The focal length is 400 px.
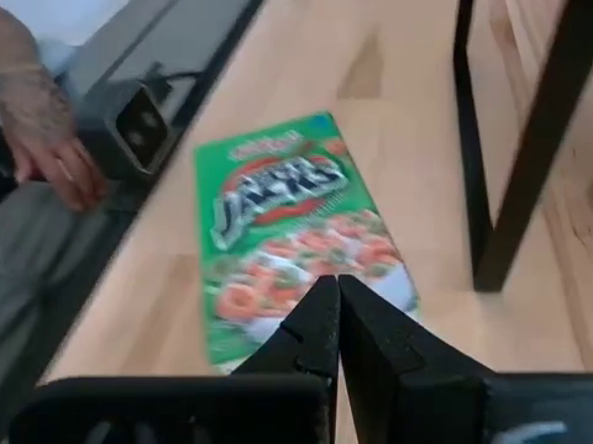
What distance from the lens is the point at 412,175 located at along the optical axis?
0.223 metres

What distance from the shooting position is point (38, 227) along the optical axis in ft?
1.624

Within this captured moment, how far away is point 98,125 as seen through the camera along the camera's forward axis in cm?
21.6

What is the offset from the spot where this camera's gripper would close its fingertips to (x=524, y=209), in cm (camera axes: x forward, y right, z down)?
(2.2, 6.4, -2.3)

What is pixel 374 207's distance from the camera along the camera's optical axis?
207 millimetres

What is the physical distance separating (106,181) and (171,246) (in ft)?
0.239

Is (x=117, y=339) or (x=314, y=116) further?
(x=314, y=116)

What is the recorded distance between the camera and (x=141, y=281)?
0.680 feet

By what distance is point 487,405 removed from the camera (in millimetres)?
35

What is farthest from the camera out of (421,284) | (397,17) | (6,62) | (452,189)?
(6,62)

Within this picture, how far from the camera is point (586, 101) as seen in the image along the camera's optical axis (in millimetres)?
238

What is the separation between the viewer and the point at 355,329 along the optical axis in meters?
0.081

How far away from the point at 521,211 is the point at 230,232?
13.2cm

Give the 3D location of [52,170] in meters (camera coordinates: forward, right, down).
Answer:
(0.480, -0.293, -0.062)

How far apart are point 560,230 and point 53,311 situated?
250 millimetres

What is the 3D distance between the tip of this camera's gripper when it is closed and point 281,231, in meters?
0.092

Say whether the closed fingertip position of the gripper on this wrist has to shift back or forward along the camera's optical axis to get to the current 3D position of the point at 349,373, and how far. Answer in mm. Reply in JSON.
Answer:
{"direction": "back", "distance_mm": 20}

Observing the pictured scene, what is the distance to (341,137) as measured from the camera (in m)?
0.248

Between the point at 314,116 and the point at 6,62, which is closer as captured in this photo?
the point at 314,116

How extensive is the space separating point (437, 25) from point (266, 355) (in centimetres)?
34.3

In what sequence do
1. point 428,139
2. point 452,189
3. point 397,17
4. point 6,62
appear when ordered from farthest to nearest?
point 6,62 > point 397,17 > point 428,139 > point 452,189

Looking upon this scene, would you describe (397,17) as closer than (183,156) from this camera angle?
No

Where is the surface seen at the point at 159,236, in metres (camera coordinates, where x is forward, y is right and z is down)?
(0.226, -0.077, 0.008)

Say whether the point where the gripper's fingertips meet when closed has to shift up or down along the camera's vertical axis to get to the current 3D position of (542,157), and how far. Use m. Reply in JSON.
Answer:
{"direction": "up", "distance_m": 0.037}

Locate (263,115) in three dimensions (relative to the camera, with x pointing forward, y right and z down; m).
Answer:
(0.285, -0.023, -0.076)

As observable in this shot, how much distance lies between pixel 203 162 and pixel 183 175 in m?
0.018

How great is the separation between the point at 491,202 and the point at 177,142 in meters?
0.202
